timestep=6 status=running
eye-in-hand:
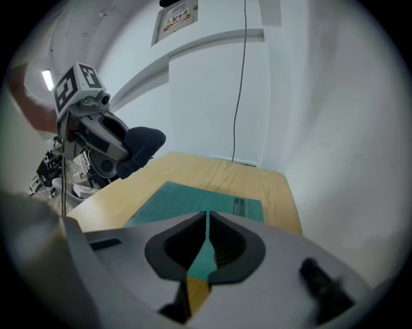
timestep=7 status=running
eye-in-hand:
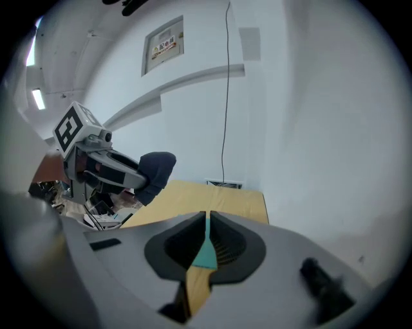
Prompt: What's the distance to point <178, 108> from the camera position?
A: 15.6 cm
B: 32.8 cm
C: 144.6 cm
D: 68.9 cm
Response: D

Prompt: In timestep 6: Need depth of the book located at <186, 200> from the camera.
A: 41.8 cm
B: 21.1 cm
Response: B

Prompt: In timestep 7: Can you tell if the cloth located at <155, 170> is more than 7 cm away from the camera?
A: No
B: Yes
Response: B

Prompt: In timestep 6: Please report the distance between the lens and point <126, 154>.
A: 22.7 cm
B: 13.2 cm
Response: B

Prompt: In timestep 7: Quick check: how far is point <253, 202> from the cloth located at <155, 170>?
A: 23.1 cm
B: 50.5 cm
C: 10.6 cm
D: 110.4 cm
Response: B

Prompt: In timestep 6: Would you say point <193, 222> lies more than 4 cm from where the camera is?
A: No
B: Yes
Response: B

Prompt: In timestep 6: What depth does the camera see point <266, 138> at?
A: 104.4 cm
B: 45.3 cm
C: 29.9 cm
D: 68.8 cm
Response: B

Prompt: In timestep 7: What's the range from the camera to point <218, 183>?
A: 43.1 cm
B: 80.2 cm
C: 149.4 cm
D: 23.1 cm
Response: B

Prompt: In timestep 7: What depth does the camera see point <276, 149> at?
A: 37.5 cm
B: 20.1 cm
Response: A

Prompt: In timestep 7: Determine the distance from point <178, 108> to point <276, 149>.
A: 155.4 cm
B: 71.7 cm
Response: B

